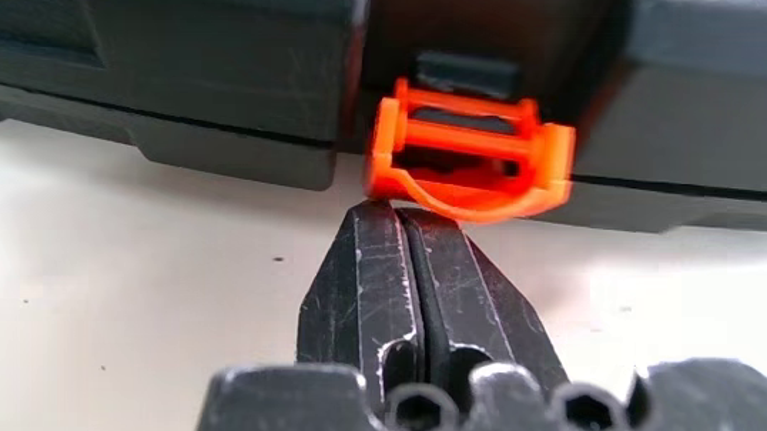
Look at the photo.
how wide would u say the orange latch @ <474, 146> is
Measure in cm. 1.9 cm
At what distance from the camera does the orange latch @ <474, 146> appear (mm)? 82 mm
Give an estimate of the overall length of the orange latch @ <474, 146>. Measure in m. 0.029 m
